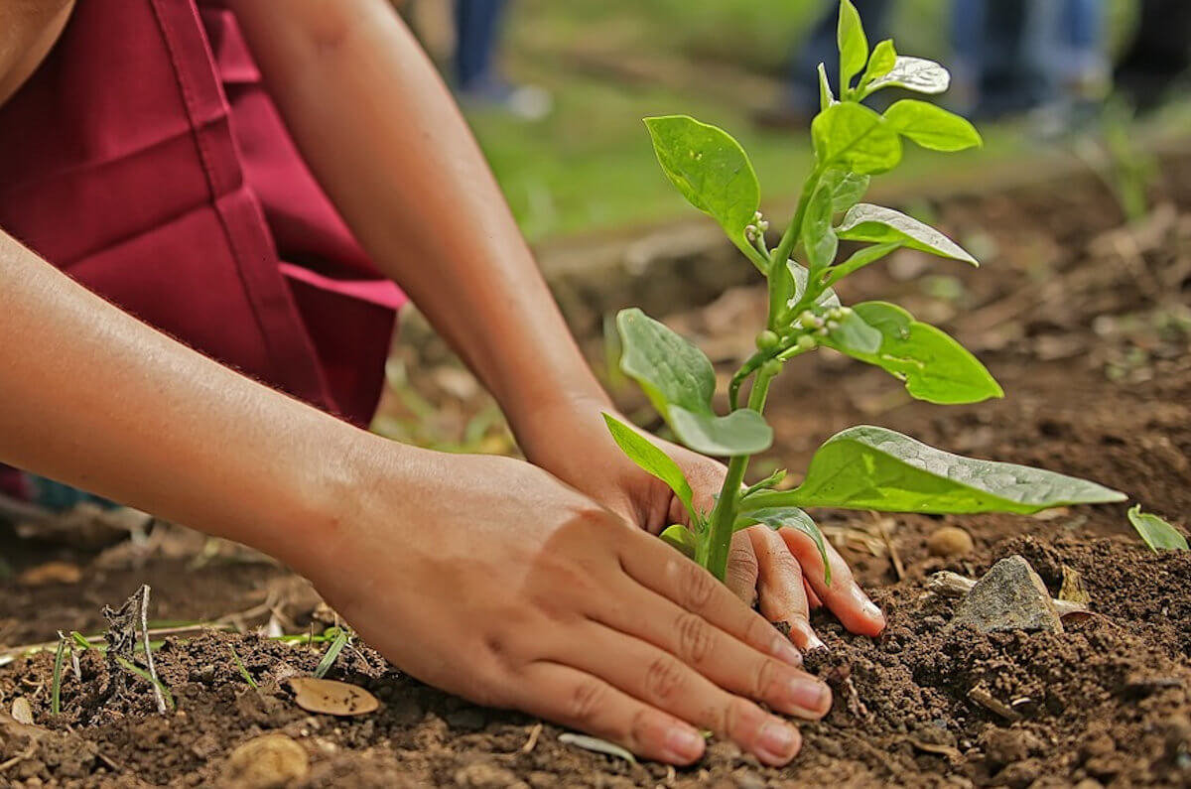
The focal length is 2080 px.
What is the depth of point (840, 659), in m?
0.713
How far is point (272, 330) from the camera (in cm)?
95.4
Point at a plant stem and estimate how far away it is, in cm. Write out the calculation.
Position in the image: (731, 496)
Edges: (710, 570), (764, 369)
Span in pixels = sqrt((764 - 710)^2 + (570 - 369)^2) = 208 px
True span: about 7.1 cm
Depth = focal length * true span / span in pixels = 2080 * 7.1 / 208 = 71.0 cm
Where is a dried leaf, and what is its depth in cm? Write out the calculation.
Position in the image: (331, 698)
Edges: (290, 688), (379, 706)
Span in pixels = sqrt((379 - 290)^2 + (706 - 688)^2) = 91 px
True span: about 3.1 cm
Depth = focal length * true span / span in pixels = 2080 * 3.1 / 91 = 70.9 cm
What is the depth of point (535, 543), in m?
0.683
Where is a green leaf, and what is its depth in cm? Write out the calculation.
Position in the image: (927, 479)
Edges: (758, 493), (1124, 493)
Span in pixels = 1124 - 758 = 366 px
True span: about 11.8 cm
Depth = focal length * true span / span in pixels = 2080 * 11.8 / 366 = 67.1 cm
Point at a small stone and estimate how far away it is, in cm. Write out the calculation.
Position in the image: (1007, 600)
Edges: (955, 606), (1053, 600)
Span in pixels = sqrt((1053 - 955)^2 + (606 - 600)^2) = 98 px
True span: about 3.5 cm
Depth = focal length * true span / span in pixels = 2080 * 3.5 / 98 = 74.3 cm
